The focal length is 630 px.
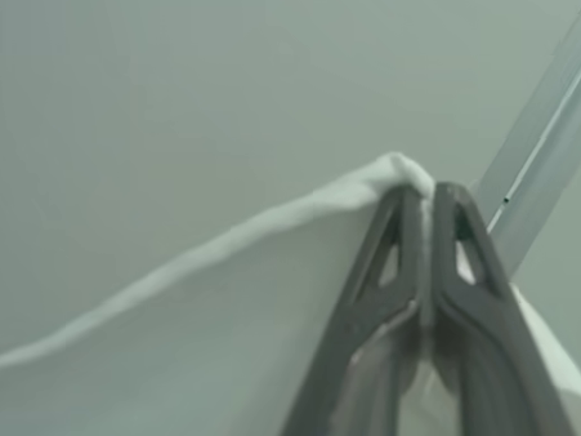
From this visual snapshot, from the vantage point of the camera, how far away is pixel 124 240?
0.509m

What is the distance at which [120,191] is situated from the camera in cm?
50.0

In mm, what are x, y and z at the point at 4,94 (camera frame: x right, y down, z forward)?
(-199, -88, 474)

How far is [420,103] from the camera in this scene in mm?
507

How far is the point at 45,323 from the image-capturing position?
516mm

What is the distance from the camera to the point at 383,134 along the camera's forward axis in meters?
0.510

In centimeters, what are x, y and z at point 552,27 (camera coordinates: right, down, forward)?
(22.3, -16.3, 50.3)

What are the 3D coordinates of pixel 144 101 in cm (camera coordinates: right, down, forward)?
(-10.6, -8.8, 48.6)

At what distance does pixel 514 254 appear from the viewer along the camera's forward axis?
0.516 m

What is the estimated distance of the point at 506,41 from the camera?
1.647 ft

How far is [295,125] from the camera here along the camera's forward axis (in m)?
0.502

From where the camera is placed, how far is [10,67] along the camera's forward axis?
47.0cm
